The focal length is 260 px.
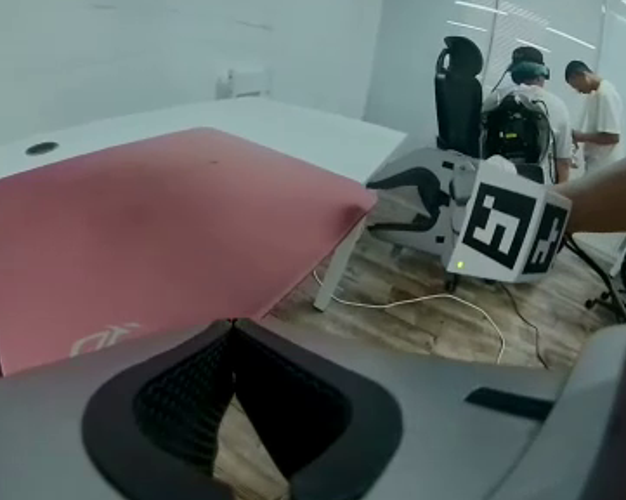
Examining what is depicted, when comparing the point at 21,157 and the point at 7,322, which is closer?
the point at 7,322

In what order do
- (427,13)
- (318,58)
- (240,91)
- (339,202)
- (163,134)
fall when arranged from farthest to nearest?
(427,13), (318,58), (240,91), (163,134), (339,202)

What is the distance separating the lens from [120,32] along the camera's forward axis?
0.427 m

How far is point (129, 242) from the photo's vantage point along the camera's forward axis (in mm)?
196

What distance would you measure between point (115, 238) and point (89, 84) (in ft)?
2.062

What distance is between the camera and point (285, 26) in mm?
1087

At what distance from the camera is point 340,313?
3.969 feet

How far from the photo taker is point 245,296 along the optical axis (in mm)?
192

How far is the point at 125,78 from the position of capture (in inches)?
20.44

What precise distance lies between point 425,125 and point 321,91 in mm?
1245

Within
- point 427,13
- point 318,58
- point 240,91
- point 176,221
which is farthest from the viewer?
point 427,13

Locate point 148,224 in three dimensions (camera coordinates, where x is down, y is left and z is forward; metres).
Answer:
(-0.020, 0.157, 0.219)

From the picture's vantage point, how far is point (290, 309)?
3.774 feet

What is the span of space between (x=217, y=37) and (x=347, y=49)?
1.583 metres

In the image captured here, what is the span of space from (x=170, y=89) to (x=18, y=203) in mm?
730

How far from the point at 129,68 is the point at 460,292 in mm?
1841

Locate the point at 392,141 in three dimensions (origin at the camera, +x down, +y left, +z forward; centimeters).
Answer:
(-25.6, -20.7, 63.2)

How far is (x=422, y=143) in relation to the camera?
2.543 metres

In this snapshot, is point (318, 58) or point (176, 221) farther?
point (318, 58)

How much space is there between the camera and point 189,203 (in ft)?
0.862

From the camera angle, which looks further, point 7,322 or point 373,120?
point 373,120

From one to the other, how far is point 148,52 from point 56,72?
0.303m

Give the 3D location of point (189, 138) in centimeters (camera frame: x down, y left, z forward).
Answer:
(-21.0, 22.4, 42.2)
